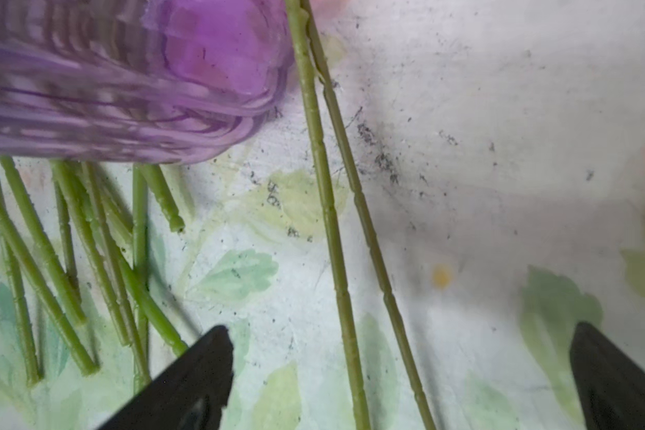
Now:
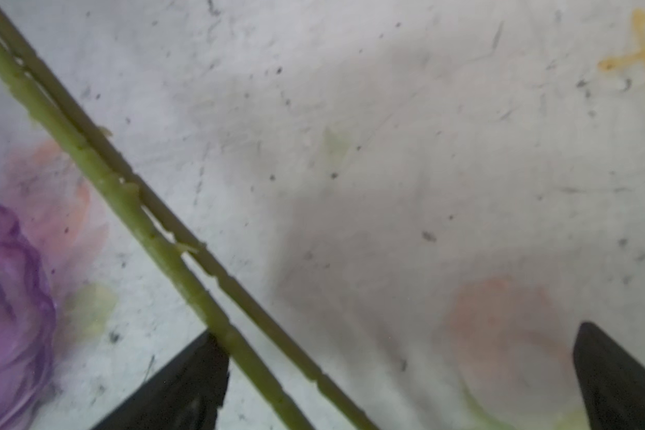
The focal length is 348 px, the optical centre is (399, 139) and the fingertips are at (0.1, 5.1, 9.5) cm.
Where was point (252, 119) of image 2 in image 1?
out of view
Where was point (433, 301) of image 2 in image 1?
[641, 126]
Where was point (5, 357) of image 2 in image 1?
[261, 70]
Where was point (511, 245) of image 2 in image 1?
out of view
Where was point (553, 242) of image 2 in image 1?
out of view
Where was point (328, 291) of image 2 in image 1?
[537, 91]
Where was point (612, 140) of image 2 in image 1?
out of view
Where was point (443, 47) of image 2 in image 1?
out of view
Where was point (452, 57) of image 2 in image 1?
out of view
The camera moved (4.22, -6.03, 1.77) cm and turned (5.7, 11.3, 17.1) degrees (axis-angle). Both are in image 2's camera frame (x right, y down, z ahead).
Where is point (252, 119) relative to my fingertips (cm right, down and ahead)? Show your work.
In image 1: out of view, so can't triangulate
Estimated depth: about 11.8 cm
Right of the camera = (x - centre x) * depth / focal length = (252 - 399) * 11.8 / 348 = -5.0 cm
Down from the camera = (y - centre y) * depth / focal length = (119 - 139) * 11.8 / 348 = -0.7 cm
From the fingertips = (right, down, depth) - fingertips = (-5.0, -0.7, 11.8) - (0.1, 5.1, 9.5) = (-5.1, -5.8, 2.3) cm
Between the fingers? no
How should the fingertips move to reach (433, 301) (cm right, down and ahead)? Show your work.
In image 1: (641, 126)
Lens distortion: small
Corrected for the turn = (641, 126) rotated by (-5.7, -11.3, -17.1) degrees = (542, 106)
Shift in y = 106 - 301 = -195 px
Pixels from centre = 106 - 139 = -33 px
Depth = (focal length * move down - pixels from centre * move ahead) / shift = (348 * (-6.03) - (-33) * 1.77) / (-195) = (-2098.44 - (-58.41)) / (-195) = -2040.03 / (-195) = 10.5 cm
Right of the camera: about 1.0 cm
Down from the camera: about 4.5 cm
From the fingertips = (right, down, depth) - fingertips = (1.0, 4.5, 10.5) - (0.1, 5.1, 9.5) = (0.9, -0.6, 1.0) cm
Between the fingers? maybe
